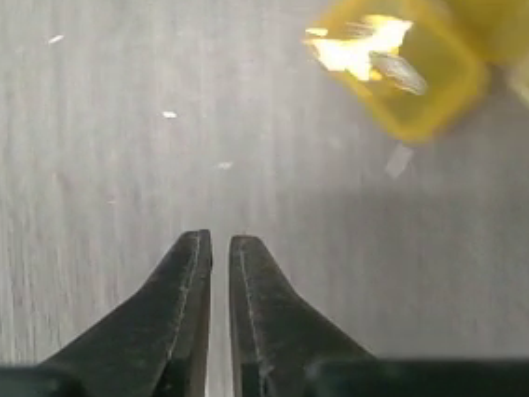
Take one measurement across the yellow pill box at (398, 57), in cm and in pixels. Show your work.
Real span ≈ 2.9 cm
Edge pixels: (359, 96), (445, 13)
Span in the image = √((445 - 359)² + (96 - 13)²) = 120 px
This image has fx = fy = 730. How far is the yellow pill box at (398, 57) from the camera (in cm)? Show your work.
Distance = focal length × real span / span in the image = 730 × 2.9 / 120 = 17.6 cm
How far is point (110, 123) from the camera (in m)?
0.232
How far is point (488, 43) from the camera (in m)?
0.191
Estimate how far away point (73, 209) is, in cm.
23.8
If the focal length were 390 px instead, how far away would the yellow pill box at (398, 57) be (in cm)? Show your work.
Distance = focal length × real span / span in the image = 390 × 2.9 / 120 = 9.4 cm
